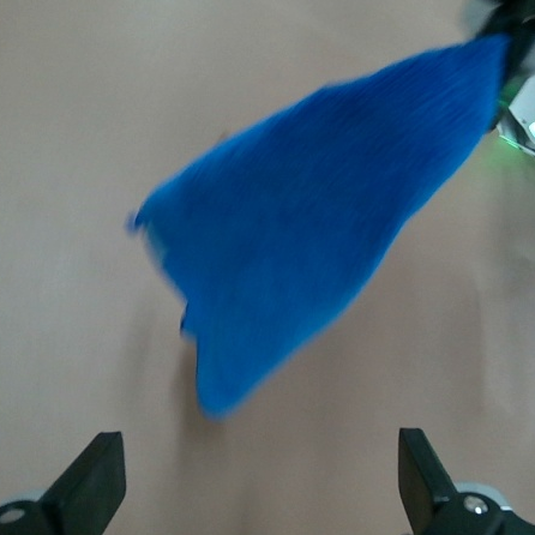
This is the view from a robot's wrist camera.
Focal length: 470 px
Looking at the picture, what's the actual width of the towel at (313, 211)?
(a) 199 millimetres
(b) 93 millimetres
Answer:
b
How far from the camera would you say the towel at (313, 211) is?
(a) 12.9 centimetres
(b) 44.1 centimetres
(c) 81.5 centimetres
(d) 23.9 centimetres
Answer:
d
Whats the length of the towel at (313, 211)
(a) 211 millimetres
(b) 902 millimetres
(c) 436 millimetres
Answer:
a
